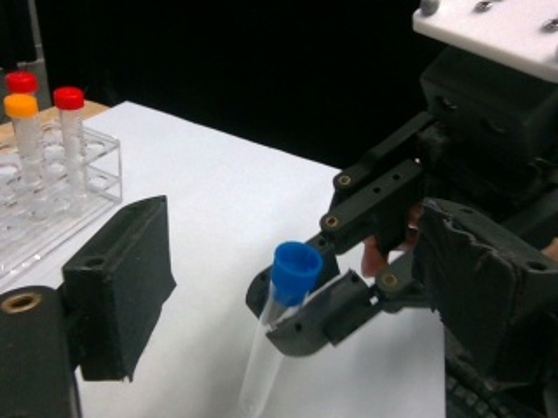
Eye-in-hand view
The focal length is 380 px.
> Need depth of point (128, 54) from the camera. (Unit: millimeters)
Depth: 1252 millimeters.
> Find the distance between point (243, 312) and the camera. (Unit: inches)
12.0 inches, roughly.
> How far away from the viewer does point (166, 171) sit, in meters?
About 0.454 meters from the camera.
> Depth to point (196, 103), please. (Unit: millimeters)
Roughly 1129 millimeters.
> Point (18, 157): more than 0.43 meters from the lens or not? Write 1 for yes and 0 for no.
0
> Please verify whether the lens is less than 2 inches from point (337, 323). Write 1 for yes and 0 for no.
0
